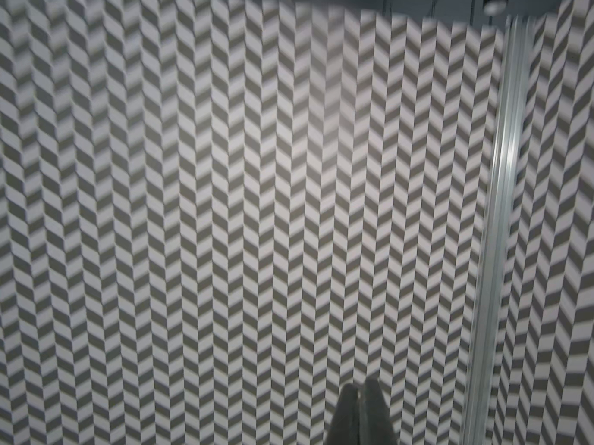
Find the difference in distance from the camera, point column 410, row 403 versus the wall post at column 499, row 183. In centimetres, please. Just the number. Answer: 7
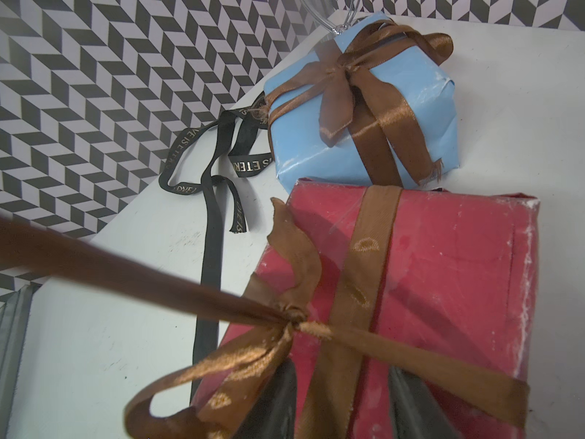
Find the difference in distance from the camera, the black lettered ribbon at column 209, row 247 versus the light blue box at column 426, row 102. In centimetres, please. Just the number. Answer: 15
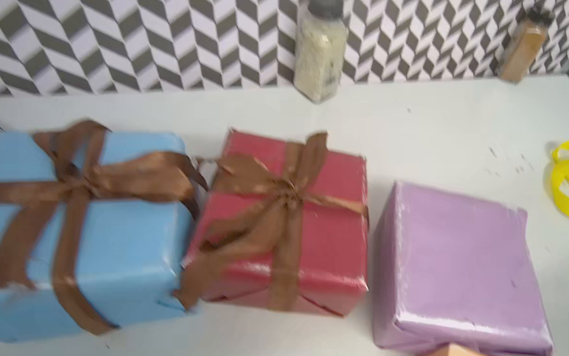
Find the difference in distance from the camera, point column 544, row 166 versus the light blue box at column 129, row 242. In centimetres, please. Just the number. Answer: 22
